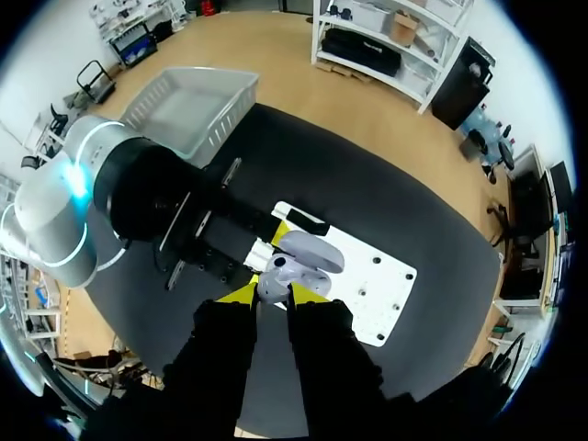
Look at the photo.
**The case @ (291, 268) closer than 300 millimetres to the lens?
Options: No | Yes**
Yes

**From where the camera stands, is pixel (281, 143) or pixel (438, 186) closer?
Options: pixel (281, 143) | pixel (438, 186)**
pixel (281, 143)

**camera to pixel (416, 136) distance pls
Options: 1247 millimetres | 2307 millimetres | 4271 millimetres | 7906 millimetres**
1247 millimetres

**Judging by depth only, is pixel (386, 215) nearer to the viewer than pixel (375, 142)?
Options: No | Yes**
Yes

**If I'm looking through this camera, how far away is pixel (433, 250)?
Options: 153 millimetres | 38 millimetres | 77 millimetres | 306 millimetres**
306 millimetres

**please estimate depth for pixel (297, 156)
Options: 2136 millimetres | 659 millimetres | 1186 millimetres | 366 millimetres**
366 millimetres

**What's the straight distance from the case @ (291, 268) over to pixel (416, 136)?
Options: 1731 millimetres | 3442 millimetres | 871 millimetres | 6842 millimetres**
1731 millimetres

